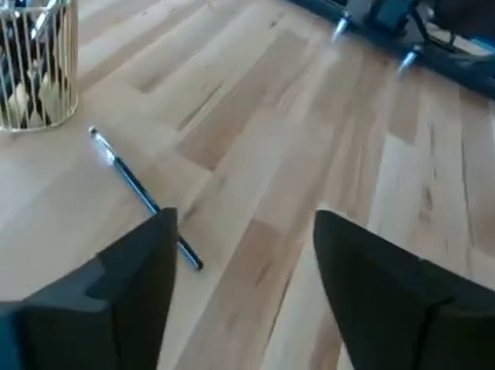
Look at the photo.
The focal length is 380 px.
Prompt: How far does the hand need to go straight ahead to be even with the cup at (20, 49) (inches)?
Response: 6.2 inches.

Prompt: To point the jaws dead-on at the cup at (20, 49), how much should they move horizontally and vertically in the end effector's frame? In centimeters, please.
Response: Left by 14.0 centimeters and up by 4.2 centimeters.

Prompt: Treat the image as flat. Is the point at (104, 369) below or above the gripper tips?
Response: Below.

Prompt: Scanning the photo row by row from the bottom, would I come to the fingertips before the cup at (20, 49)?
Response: Yes.

